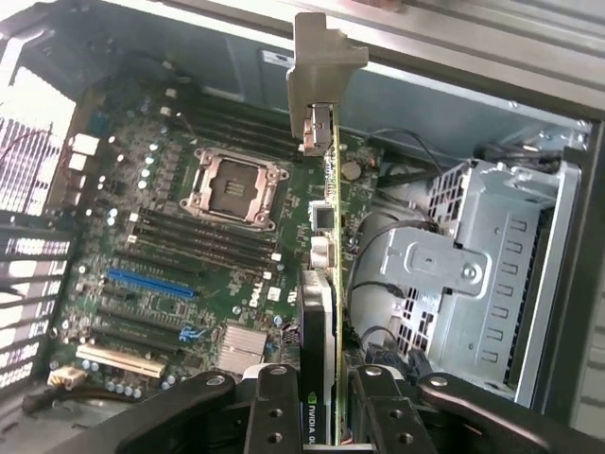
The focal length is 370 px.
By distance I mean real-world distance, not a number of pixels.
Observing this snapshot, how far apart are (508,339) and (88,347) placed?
0.389 metres

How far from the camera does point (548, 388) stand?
23.9 centimetres

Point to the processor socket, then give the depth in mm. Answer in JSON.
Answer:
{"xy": [237, 184], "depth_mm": 390}

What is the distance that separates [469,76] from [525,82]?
223mm

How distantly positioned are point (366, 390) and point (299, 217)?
0.303 meters

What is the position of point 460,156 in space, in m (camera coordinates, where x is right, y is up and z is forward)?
(0.161, 0.076, 0.376)

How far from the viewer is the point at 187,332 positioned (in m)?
0.369

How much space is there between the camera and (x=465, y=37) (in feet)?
1.408

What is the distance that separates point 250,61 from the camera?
30.6cm

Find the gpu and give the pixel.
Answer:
(333,274)

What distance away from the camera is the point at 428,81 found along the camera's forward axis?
25.3 centimetres

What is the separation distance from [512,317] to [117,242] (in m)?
0.380

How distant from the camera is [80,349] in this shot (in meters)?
0.364

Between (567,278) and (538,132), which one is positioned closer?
(567,278)

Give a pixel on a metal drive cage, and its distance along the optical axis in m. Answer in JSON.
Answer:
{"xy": [473, 274], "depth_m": 0.312}

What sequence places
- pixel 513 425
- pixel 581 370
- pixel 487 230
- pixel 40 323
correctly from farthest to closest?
pixel 40 323 → pixel 487 230 → pixel 581 370 → pixel 513 425

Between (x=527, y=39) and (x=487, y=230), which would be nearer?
(x=487, y=230)

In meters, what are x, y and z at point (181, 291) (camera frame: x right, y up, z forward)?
(-0.121, -0.061, 0.377)

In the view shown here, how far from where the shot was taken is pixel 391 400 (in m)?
0.088

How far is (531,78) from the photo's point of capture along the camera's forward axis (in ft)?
1.370

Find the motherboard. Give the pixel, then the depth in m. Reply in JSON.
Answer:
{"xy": [162, 237], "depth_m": 0.383}
